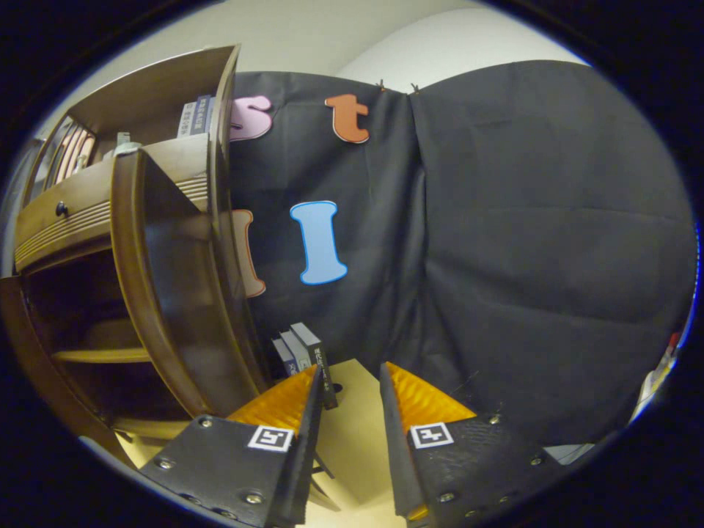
Question: How far does the camera sit from the point at (210, 425)?
[A] 27 millimeters [B] 58 millimeters
Answer: [B]

Question: depth from camera for the point at (279, 221)
[A] 963 millimeters [B] 482 millimeters [C] 681 millimeters [D] 341 millimeters
Answer: [C]

Question: Is the point at (269, 209) further back in the scene than the point at (356, 111)?
[A] No [B] Yes
Answer: [A]

Question: The point at (506, 192) is how far from the camera?
[A] 920 millimeters [B] 582 millimeters
Answer: [B]

